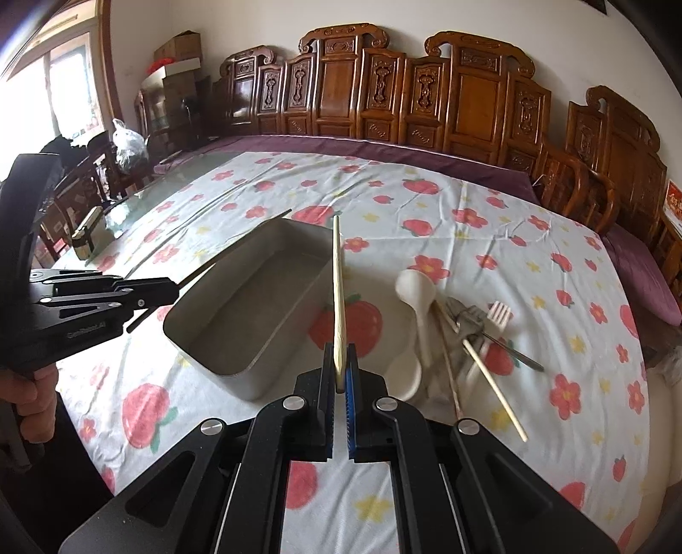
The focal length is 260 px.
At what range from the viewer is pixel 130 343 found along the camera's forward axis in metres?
0.26

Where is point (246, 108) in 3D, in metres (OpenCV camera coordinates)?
(-0.613, -1.187, 1.360)

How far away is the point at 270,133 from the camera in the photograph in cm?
138.6

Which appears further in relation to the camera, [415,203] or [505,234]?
[415,203]

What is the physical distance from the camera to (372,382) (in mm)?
96

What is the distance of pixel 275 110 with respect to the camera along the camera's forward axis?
1289 millimetres

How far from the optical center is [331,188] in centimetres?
50.6

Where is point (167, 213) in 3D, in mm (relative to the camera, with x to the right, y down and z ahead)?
(-401, -173, 502)

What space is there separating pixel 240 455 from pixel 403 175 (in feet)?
1.98

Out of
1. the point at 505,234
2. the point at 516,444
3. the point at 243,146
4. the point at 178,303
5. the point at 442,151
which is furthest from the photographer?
the point at 243,146

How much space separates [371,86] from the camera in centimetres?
100.7

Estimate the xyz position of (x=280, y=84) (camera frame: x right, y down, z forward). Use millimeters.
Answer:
(-347, -1203, 1182)

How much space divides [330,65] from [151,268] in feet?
4.39

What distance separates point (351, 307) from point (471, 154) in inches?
43.13

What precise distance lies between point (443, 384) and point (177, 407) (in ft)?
0.88

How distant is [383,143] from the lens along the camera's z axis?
3.572 feet

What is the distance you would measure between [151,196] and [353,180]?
1.965ft

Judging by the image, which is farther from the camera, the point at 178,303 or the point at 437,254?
the point at 437,254

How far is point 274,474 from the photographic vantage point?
0.169ft

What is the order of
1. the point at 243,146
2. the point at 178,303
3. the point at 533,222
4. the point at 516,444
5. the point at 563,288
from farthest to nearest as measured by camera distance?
the point at 243,146 > the point at 533,222 > the point at 563,288 > the point at 178,303 > the point at 516,444

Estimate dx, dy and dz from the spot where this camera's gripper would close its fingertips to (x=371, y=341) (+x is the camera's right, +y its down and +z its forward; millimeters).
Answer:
(32, 19, 134)

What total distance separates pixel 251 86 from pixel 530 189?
66.03 inches

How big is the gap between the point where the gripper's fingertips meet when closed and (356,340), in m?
0.14

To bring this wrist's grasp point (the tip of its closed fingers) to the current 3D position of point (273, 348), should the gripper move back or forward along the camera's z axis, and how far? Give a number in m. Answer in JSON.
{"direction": "forward", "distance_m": 0.084}

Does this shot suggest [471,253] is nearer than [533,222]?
Yes

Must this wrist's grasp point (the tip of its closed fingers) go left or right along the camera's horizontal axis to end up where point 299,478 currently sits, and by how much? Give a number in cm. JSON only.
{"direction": "left", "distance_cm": 3.4}

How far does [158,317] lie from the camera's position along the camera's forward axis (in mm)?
293
